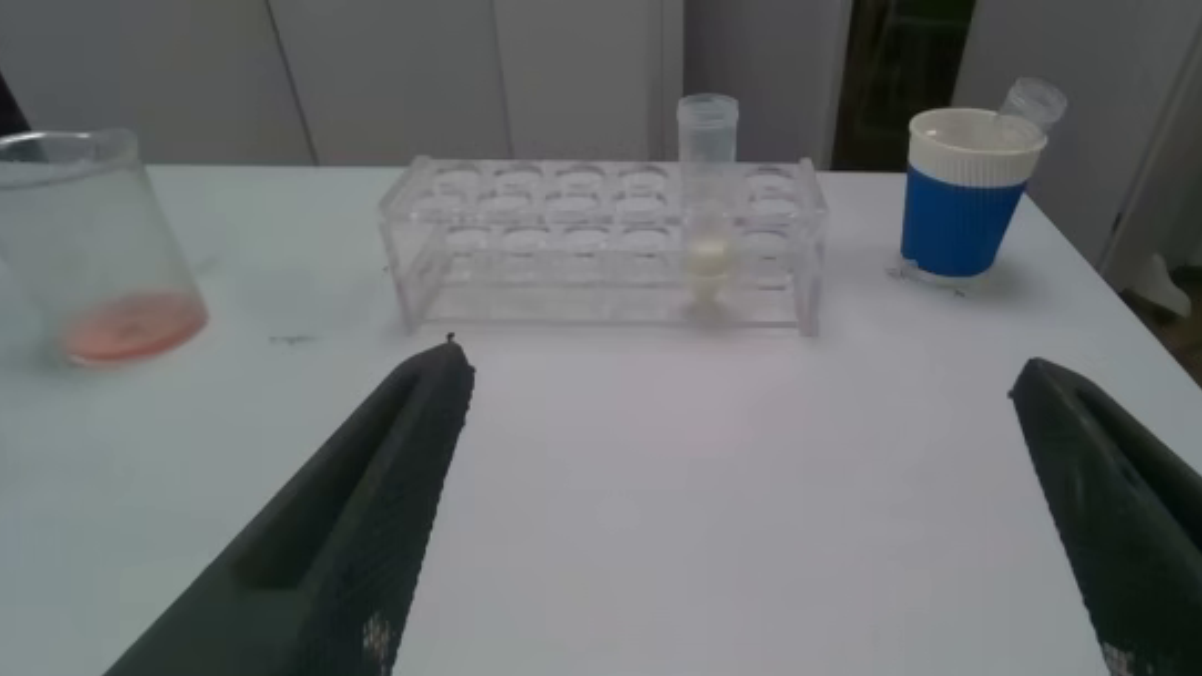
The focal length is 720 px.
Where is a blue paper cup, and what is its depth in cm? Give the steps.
Location: (970, 169)
Edge pixels: (967, 280), (979, 109)
Apparent span = sqrt((979 - 967)^2 + (280 - 109)^2) = 171 px
Actual span: about 10.4 cm
Depth = focal length * actual span / apparent span = 720 * 10.4 / 171 = 43.8 cm
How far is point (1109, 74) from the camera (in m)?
1.360
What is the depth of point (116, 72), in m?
1.164
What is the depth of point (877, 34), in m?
2.612
